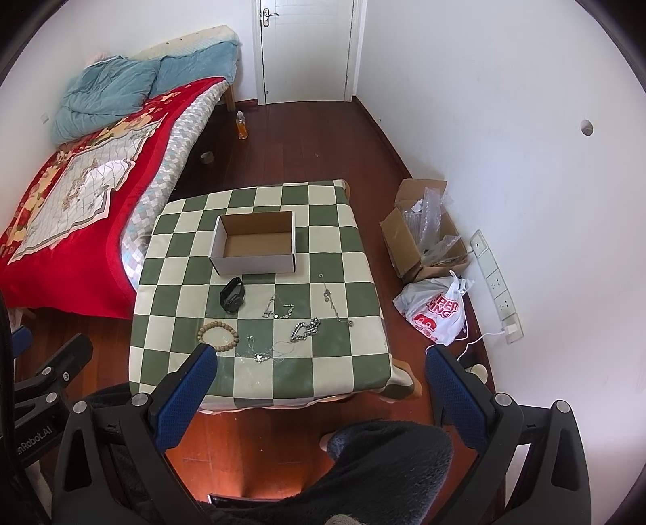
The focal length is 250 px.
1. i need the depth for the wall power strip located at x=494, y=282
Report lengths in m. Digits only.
0.733
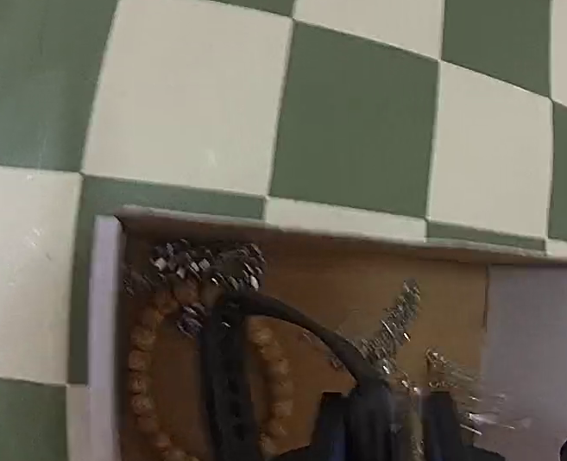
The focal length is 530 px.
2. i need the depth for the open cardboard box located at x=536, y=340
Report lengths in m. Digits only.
0.200
